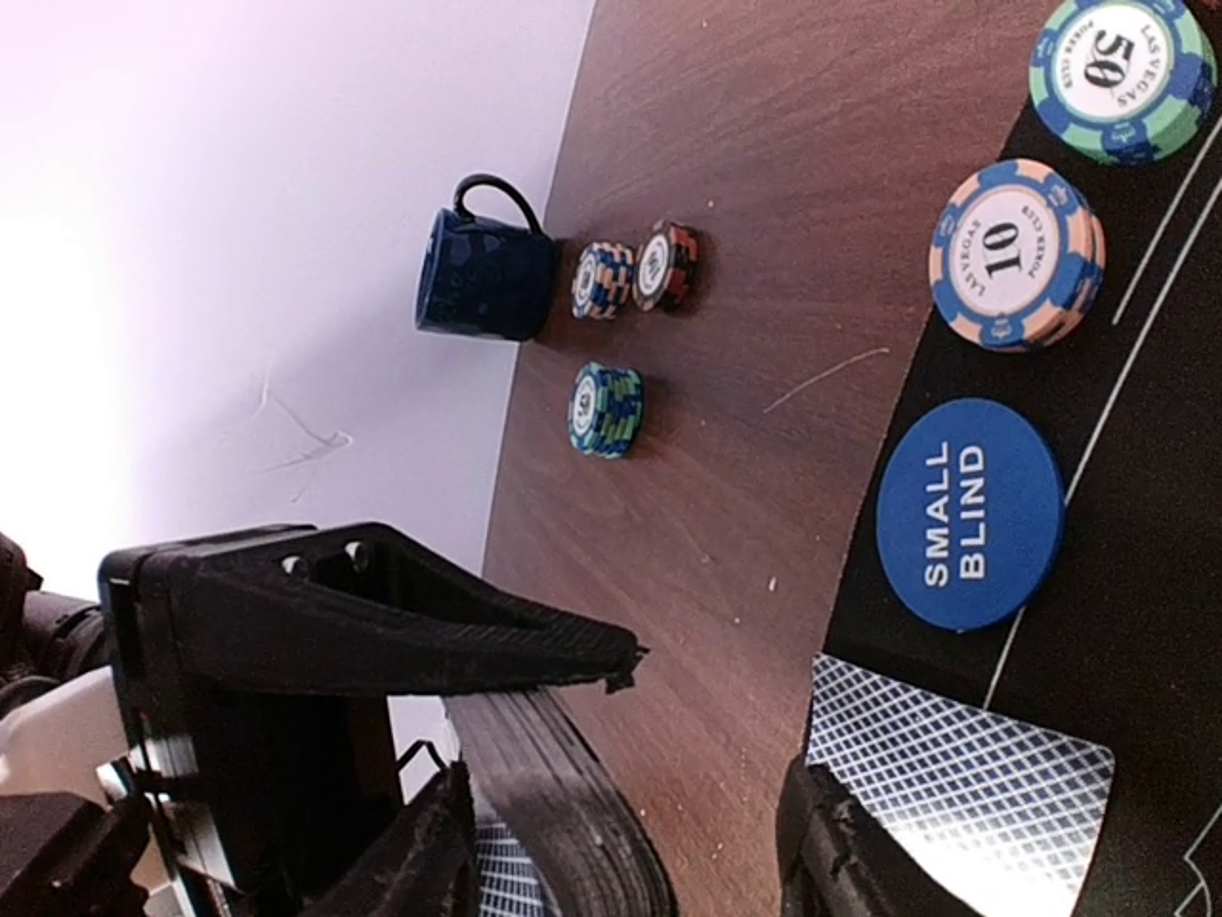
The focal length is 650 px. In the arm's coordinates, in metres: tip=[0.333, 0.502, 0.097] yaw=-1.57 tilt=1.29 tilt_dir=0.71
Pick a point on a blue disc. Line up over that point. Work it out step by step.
Blue disc: at (969, 520)
Where the gripper would land: (933, 755)
Gap right in the image: about 0.020 m
Gap up in the image: about 0.047 m
Image right, in the arm's axes = (cos(yaw), sin(yaw)) = (cos(-1.57), sin(-1.57)) = (0.001, -1.000)
Image up, in the arm's axes = (-sin(yaw), cos(yaw)) = (1.000, 0.001)
Move = gap right * image right + gap up * image up = 0.020 * (0.001, -1.000) + 0.047 * (1.000, 0.001) = (0.047, -0.020) m
Target = tip + move = (0.333, 0.502) + (0.047, -0.020) = (0.380, 0.482) m
Length of the move = sqrt(0.047^2 + (-0.020)^2) = 0.051 m
Lined up before the move (within 0.02 m)? 0.051 >= 0.02, so no
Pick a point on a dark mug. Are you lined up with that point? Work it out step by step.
Dark mug: at (489, 272)
Where the gripper would land: (933, 755)
Gap right in the image: about -0.243 m
Gap up in the image: about 0.290 m
Image right, in the arm's axes = (cos(yaw), sin(yaw)) = (cos(-1.57), sin(-1.57)) = (0.001, -1.000)
Image up, in the arm's axes = (-sin(yaw), cos(yaw)) = (1.000, 0.001)
Move = gap right * image right + gap up * image up = -0.243 * (0.001, -1.000) + 0.290 * (1.000, 0.001) = (0.290, 0.243) m
Target = tip + move = (0.333, 0.502) + (0.290, 0.243) = (0.623, 0.745) m
Length of the move = sqrt(0.290^2 + 0.243^2) = 0.378 m
Lined up (within 0.02 m)? 0.378 >= 0.02, so no
